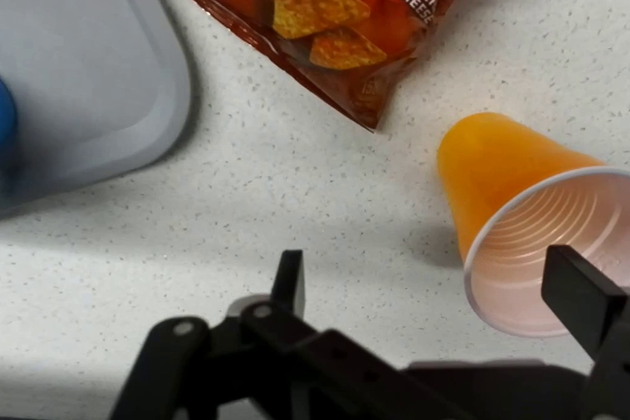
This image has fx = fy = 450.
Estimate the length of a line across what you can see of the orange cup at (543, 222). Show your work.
True span ≈ 8.8 cm
Edges: (498, 328), (574, 151)
Span in the image = √((574 - 498)² + (328 - 151)²) = 193 px
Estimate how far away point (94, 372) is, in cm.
37.9
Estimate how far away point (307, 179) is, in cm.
29.7
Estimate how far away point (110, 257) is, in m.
0.320
